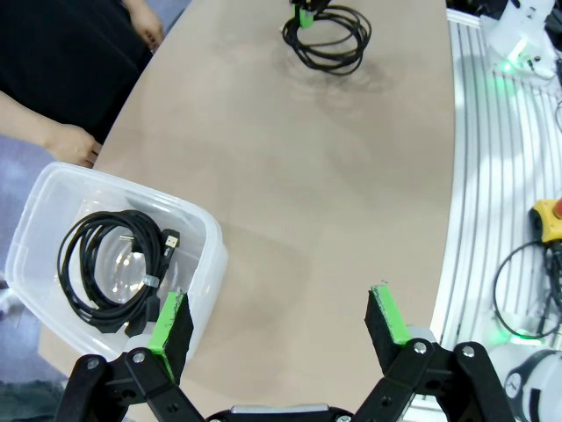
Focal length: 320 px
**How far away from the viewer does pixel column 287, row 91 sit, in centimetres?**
50.0 centimetres

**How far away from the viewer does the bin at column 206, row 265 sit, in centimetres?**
31.4 centimetres

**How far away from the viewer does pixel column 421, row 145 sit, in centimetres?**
43.8 centimetres

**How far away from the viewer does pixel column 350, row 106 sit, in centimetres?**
47.5 centimetres

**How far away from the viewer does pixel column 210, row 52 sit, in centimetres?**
56.2 centimetres

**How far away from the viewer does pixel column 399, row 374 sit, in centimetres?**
8.3 centimetres

